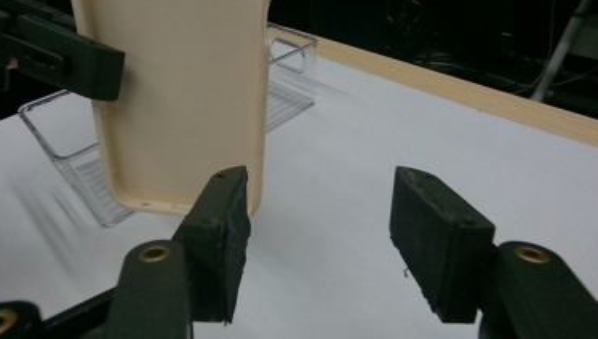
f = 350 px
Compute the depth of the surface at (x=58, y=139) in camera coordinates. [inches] 13.9 in
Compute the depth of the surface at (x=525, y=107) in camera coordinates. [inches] 16.3 in
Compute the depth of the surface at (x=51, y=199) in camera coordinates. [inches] 11.5 in
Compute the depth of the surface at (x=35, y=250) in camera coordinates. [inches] 10.0 in
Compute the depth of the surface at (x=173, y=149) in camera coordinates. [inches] 6.8 in
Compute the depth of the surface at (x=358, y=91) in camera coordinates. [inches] 16.3 in
